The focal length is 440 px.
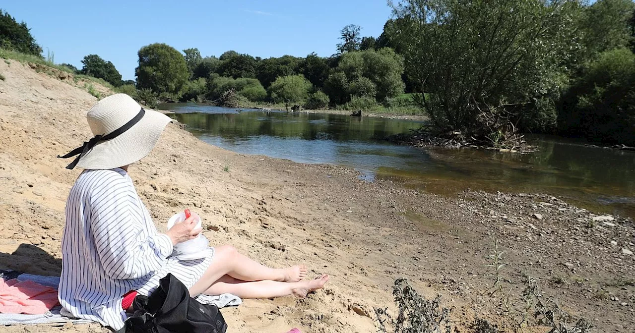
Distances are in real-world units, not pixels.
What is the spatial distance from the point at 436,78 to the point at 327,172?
590 inches

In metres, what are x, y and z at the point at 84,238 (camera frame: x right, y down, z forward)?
(-1.37, 0.43, 2.56)

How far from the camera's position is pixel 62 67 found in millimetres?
17016

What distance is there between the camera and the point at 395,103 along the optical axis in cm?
5656

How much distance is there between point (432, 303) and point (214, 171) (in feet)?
25.5

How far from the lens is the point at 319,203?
916 centimetres

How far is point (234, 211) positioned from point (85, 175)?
4.27 m

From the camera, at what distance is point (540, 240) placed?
7.63 meters

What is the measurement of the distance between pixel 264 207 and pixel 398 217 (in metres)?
2.70

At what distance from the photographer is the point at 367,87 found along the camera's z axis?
191 ft

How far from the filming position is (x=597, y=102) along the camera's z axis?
28.8m

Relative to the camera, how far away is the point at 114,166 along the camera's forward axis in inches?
102

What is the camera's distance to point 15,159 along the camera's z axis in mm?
5758

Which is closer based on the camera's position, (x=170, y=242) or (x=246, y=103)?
(x=170, y=242)

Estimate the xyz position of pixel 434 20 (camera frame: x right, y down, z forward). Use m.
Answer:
(6.73, -8.41, 25.06)

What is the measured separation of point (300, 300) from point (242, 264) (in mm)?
764

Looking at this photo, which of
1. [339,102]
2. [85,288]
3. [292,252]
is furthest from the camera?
[339,102]

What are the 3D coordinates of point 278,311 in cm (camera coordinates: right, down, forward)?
(-33, 123, 367)

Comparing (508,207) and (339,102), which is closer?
(508,207)

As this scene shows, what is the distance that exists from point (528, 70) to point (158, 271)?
2384 cm

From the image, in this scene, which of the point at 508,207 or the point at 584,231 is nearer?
the point at 584,231

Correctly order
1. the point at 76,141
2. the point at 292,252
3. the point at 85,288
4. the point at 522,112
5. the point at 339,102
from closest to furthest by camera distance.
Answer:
the point at 85,288 → the point at 292,252 → the point at 76,141 → the point at 522,112 → the point at 339,102

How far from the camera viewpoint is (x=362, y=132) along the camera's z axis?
1199 inches
